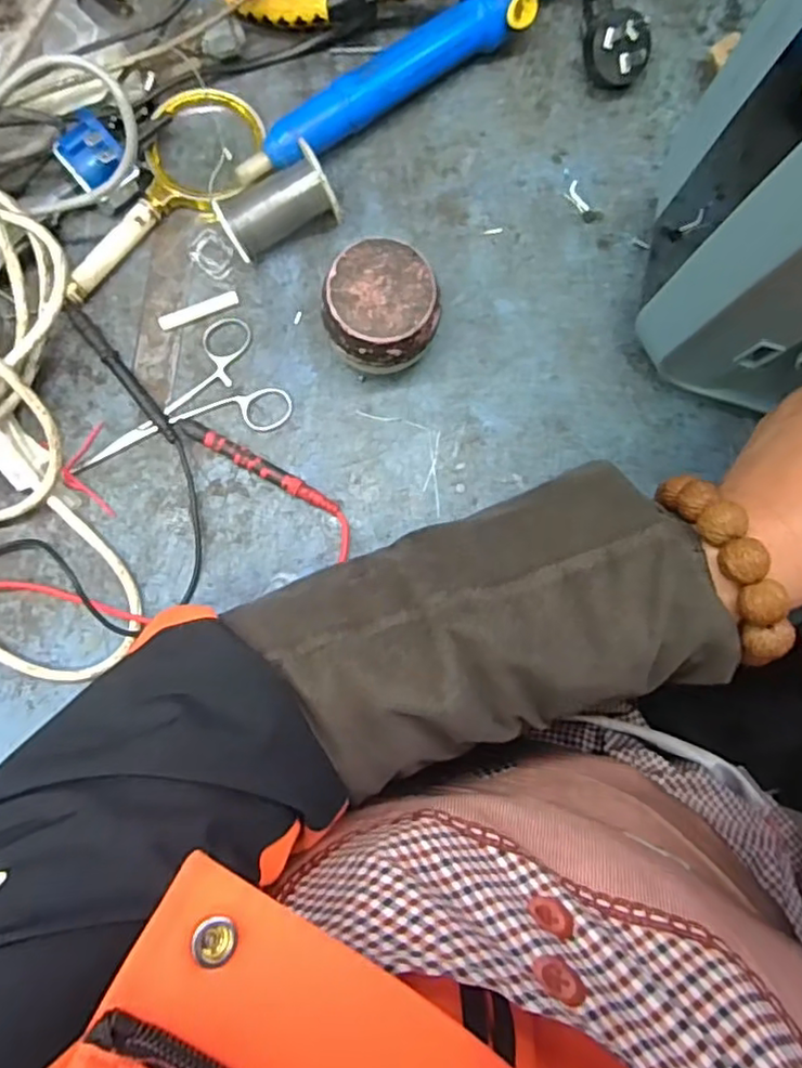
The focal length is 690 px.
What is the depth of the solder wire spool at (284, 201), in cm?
38.6
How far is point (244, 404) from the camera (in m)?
0.385
